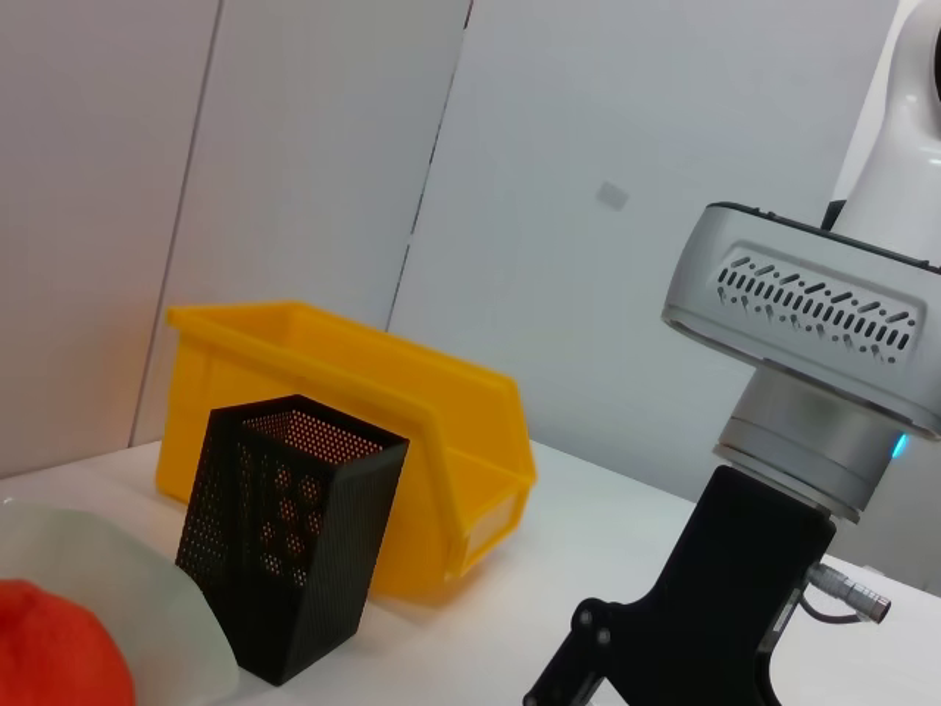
distance from the bin at (443, 443) to the holder at (287, 537) is roughly 11.5 centimetres
The true width of the holder at (287, 537) is 9.7 centimetres.
